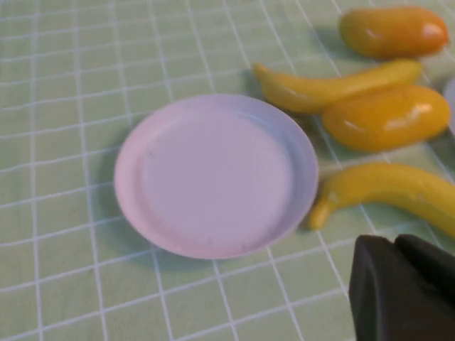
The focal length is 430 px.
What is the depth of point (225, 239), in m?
0.379
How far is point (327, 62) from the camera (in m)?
0.514
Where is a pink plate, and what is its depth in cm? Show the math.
Location: (215, 175)
Opposite edges: (114, 176), (318, 176)
Span in pixels = 318 - 114 = 204 px
True span ≈ 18.9 cm
Distance = focal length × true span / span in pixels = 430 × 18.9 / 204 = 39.8 cm
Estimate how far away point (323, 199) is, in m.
0.383
